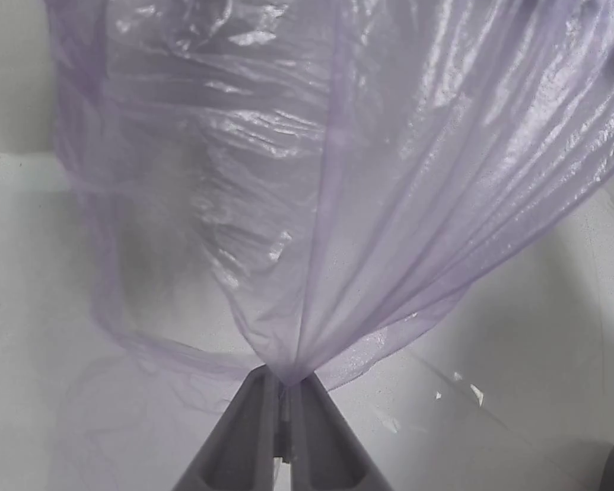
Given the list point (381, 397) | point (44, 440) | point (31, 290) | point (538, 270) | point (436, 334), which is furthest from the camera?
point (538, 270)

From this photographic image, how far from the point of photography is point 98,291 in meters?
0.190

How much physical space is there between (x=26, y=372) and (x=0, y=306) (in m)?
0.053

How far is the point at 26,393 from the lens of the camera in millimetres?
139

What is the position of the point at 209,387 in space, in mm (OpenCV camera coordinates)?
(-62, 95, 189)

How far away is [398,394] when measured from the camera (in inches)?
9.18

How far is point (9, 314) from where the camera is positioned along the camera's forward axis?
0.156m

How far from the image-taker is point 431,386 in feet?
0.810

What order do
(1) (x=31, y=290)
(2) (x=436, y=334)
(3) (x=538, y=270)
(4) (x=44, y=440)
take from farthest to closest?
(3) (x=538, y=270) → (2) (x=436, y=334) → (1) (x=31, y=290) → (4) (x=44, y=440)

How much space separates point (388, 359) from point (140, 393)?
18.7cm

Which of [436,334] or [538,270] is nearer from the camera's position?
[436,334]

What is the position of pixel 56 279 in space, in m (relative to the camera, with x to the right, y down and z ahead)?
(-0.181, 0.030, 0.182)

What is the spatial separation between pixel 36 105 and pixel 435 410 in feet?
1.325

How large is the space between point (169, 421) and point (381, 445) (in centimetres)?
14.9

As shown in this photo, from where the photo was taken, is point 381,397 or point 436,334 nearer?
point 381,397

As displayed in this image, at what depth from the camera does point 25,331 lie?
0.156 metres

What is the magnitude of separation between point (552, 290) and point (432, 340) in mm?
264

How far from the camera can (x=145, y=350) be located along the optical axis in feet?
0.607

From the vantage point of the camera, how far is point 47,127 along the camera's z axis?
0.187 m

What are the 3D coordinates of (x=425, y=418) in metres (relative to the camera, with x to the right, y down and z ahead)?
(0.097, 0.141, 0.229)

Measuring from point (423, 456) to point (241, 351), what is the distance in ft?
0.538

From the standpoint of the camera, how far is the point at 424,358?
0.853 ft

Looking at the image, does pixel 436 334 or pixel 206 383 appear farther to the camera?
pixel 436 334
